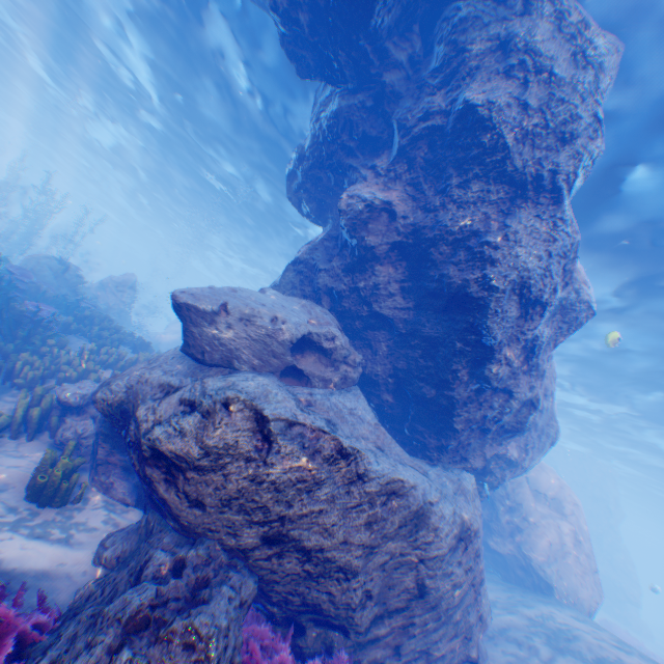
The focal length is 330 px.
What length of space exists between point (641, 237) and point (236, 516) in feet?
44.3

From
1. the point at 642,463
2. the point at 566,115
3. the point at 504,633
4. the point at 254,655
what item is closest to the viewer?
the point at 254,655

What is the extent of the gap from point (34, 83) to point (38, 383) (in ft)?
89.1

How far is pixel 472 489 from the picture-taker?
699 centimetres

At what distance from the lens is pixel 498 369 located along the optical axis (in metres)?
6.52

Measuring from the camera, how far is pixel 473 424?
741 cm

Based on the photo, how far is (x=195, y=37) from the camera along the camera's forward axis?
12172 millimetres

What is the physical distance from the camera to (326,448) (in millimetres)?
4453

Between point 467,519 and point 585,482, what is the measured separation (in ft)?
130

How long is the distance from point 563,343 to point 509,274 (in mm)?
15635

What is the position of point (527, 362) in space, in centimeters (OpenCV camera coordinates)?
(421, 66, 714)

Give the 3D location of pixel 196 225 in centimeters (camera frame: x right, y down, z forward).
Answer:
(-1370, -1076, 3359)

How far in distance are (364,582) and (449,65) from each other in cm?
912

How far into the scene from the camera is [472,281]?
621cm

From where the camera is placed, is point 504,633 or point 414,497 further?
point 504,633

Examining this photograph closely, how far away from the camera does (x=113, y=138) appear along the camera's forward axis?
80.0 feet

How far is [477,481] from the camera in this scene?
379 inches

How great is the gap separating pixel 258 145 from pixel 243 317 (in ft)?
43.3

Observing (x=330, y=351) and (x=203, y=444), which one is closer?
(x=203, y=444)

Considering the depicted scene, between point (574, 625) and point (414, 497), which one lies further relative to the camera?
point (574, 625)

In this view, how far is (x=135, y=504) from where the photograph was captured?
6023 mm

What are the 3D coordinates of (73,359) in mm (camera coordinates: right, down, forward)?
(-7054, 749, 9047)

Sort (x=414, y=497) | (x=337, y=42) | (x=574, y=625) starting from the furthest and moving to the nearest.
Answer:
(x=574, y=625) → (x=337, y=42) → (x=414, y=497)
